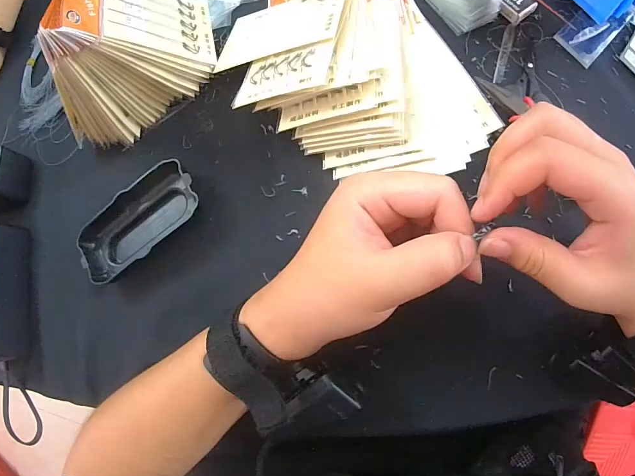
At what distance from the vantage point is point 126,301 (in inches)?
11.31

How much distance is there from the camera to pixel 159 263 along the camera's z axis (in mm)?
287

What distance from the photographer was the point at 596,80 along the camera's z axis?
0.255 m

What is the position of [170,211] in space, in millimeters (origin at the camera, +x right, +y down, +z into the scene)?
(-111, -19, 284)

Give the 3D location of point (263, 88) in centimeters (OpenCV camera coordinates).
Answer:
(-3.7, -10.0, 25.1)

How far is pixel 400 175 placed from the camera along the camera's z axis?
179 mm

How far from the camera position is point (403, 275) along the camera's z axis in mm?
159

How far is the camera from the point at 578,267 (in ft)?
0.507

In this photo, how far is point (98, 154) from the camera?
0.309 metres

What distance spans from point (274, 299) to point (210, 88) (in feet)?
0.641

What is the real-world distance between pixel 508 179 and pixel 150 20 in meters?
0.255

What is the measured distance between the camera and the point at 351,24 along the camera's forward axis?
253 mm

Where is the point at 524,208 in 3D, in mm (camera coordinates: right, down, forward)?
(147, -20, 253)

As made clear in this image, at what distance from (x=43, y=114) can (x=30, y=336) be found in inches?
8.79

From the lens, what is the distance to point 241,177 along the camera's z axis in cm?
28.6

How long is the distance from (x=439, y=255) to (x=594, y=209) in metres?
0.077
